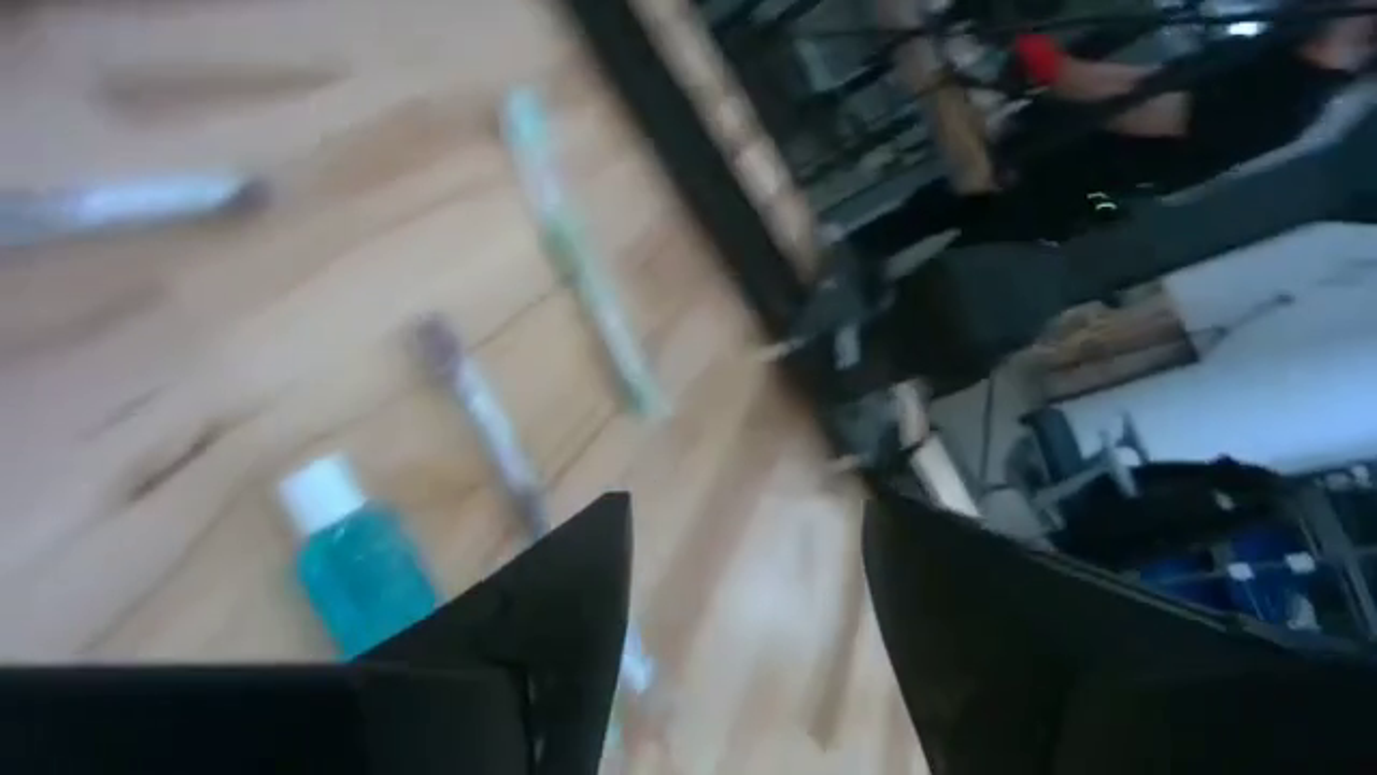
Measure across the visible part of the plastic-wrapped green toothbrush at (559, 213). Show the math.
Physical span ~ 19.4 cm
Opposite edges: (509, 94), (644, 416)
Span in the image = sqrt((644 - 509)**2 + (416 - 94)**2) = 349 px
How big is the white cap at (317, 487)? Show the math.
Physical span ~ 2.2 cm
Opposite edges: (306, 465), (335, 522)
Span in the image = sqrt((335 - 306)**2 + (522 - 465)**2) = 64 px
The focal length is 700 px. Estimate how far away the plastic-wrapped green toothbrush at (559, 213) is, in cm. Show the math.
Depth = focal length * physical span / span in the image = 700 * 19.4 / 349 = 38.9 cm
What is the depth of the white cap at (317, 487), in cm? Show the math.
Depth = focal length * physical span / span in the image = 700 * 2.2 / 64 = 24.1 cm
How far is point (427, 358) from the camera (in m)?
0.29
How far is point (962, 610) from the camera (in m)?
0.08
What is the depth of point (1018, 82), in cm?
166.0
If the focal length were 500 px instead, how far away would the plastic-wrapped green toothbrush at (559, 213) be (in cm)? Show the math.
Depth = focal length * physical span / span in the image = 500 * 19.4 / 349 = 27.8 cm
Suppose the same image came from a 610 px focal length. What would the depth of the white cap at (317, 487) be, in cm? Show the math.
Depth = focal length * physical span / span in the image = 610 * 2.2 / 64 = 21.0 cm
